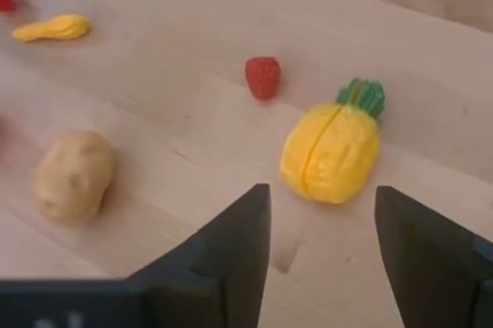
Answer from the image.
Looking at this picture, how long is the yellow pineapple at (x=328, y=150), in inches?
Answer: 2.7 in.
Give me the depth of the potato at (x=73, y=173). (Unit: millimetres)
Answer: 217 mm.
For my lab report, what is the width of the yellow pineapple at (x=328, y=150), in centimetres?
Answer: 4.5 cm.
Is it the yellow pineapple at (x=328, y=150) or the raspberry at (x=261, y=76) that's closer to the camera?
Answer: The yellow pineapple.
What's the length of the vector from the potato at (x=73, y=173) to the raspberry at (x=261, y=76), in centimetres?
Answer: 12.5 cm.
